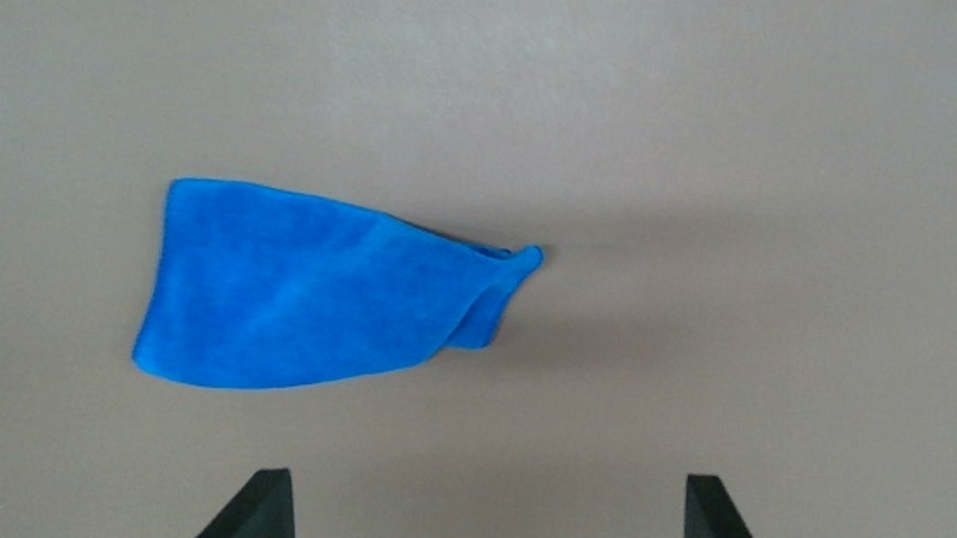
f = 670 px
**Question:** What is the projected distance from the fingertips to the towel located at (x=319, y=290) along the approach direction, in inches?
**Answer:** 13.0

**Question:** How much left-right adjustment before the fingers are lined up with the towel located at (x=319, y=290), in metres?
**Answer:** 0.148 left

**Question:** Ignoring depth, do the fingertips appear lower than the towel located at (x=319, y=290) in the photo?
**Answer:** yes

